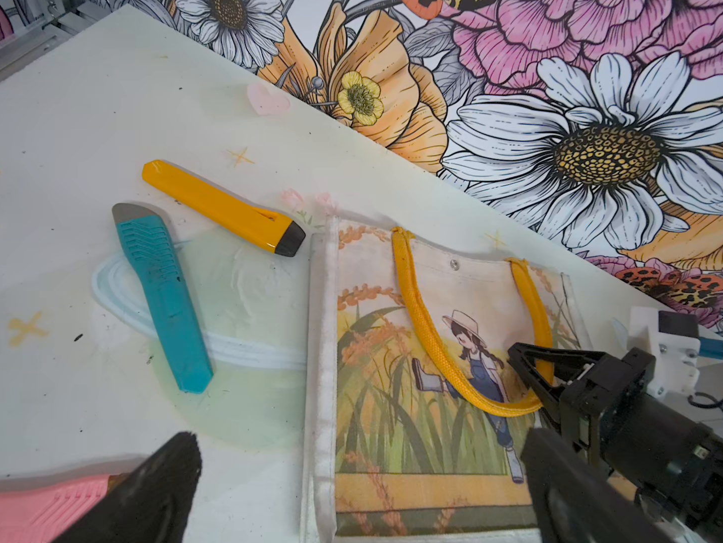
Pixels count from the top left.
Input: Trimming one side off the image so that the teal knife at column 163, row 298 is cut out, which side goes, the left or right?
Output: left
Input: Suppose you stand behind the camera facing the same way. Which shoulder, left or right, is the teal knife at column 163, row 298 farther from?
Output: right
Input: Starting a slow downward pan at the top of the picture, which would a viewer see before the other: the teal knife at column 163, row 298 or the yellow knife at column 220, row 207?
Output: the yellow knife
